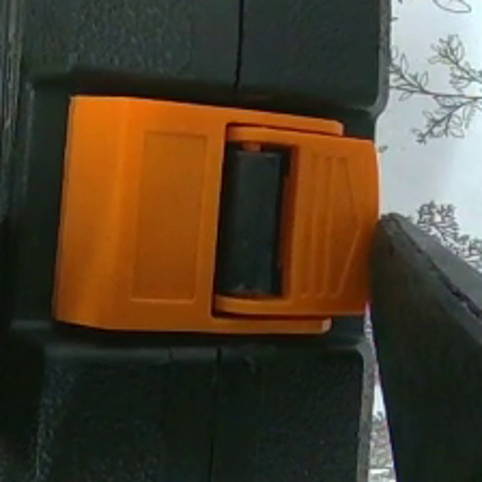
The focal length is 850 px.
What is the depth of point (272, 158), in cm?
13.2
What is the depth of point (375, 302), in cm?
13.8
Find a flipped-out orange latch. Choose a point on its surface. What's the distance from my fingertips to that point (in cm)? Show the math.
Where the fingertips would meet: pixel (186, 237), depth: about 14.9 cm
Flipped-out orange latch: pixel (143, 160), depth: about 12.3 cm
Forward = object depth - fingertip depth = 12.3 - 14.9 = -2.6 cm
Right of the fingertips: about -0.6 cm
Down from the fingertips: about -1.5 cm
Distance = sqrt(forward^2 + right^2 + down^2) = sqrt((-2.6)^2 + (-0.6)^2 + (-1.5)^2) = 3.1 cm
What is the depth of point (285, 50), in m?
0.134
